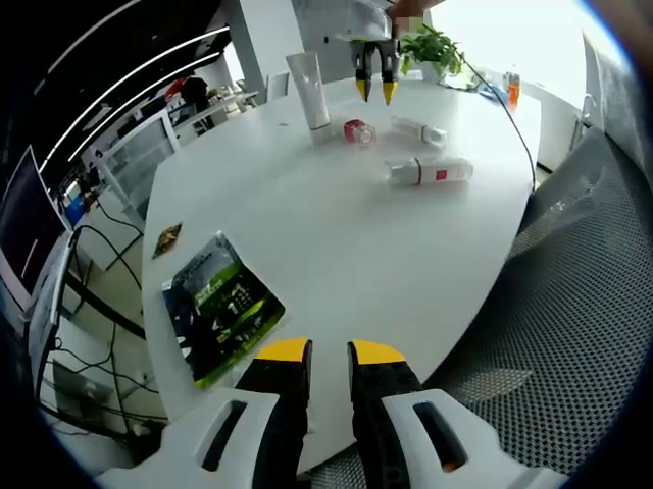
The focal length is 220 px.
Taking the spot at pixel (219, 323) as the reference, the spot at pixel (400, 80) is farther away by 679mm.
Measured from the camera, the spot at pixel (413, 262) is 185mm away.
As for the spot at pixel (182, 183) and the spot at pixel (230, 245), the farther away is the spot at pixel (182, 183).
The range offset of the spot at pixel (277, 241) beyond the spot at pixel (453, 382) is 120mm.
